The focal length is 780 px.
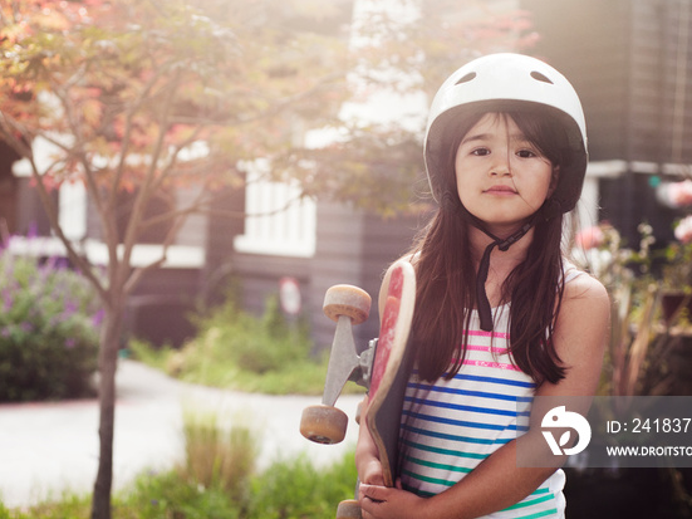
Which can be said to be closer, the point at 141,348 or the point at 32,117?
the point at 32,117

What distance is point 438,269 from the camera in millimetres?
1718

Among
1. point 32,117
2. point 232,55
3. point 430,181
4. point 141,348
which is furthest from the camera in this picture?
point 141,348

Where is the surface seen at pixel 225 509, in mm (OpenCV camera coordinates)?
(-522, 1082, 3382)

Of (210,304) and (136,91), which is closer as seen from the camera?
(136,91)

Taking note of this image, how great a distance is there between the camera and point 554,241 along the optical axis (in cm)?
171

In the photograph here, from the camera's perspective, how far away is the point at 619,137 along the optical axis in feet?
26.4

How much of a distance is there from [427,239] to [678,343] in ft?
9.19

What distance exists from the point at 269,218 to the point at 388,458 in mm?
7959

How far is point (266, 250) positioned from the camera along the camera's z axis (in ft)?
29.8

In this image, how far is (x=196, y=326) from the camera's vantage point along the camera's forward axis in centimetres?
948

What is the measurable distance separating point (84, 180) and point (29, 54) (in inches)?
42.2

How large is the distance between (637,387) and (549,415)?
2.49 m

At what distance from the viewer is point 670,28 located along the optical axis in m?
8.15

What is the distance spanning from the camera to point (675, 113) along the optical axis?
324 inches

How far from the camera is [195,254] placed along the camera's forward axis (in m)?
9.98

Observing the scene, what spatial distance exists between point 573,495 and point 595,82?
19.4 ft

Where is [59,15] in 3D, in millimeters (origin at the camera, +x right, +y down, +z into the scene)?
(-1222, -1040, 3281)

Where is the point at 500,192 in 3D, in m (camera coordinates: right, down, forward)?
(0.32, -0.14, 1.62)

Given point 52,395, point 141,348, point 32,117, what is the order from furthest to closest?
point 141,348 → point 52,395 → point 32,117

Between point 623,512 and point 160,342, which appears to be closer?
point 623,512

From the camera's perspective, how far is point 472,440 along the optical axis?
1565 millimetres

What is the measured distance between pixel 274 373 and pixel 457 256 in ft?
19.4
